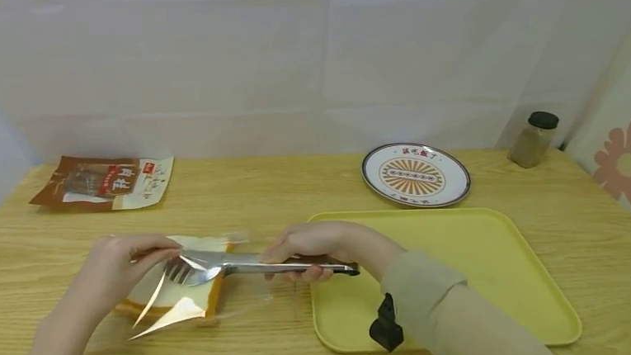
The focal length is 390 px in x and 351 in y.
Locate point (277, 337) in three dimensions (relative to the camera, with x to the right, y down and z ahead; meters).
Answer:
(-0.044, 0.199, 0.461)

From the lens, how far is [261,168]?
68.5 centimetres

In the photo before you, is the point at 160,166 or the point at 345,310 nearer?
the point at 345,310

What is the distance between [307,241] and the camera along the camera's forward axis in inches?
16.94

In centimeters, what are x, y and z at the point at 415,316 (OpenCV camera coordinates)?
(8.7, 13.5, 36.7)

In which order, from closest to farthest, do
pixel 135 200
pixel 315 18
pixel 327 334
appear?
pixel 327 334, pixel 315 18, pixel 135 200

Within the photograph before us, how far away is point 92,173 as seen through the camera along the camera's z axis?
636mm

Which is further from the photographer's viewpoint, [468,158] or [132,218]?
[468,158]

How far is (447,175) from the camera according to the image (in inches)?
26.91

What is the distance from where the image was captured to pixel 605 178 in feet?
2.28

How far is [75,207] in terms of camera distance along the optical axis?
23.12 inches

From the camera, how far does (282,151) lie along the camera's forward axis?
70.7 centimetres

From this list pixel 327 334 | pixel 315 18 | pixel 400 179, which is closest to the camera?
pixel 327 334

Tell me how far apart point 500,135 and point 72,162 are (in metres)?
0.77

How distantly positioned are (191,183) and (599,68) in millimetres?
695

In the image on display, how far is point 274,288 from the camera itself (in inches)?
19.99

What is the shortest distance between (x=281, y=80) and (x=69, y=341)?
17.27 inches

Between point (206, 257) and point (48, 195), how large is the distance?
32.5 cm

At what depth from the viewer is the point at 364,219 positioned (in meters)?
0.56

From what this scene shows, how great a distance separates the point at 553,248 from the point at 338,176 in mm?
322

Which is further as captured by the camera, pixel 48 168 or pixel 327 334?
pixel 48 168

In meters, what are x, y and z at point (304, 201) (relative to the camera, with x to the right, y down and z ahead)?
(-0.018, 0.041, 0.620)

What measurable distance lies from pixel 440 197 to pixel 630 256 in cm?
25.8
